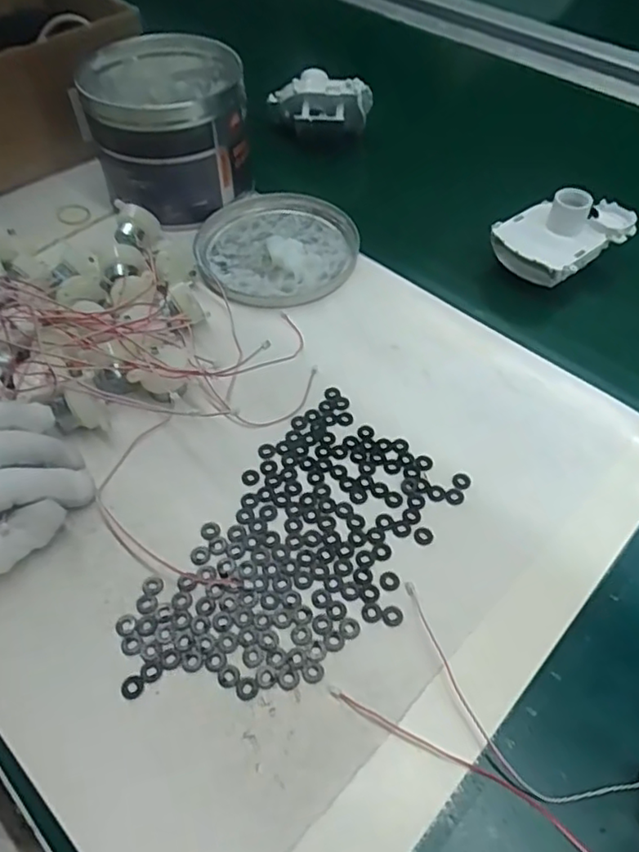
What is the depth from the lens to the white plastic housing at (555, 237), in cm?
47.1
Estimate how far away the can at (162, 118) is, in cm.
50.2
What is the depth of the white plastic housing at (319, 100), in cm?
58.7
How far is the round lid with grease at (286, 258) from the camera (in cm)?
48.9
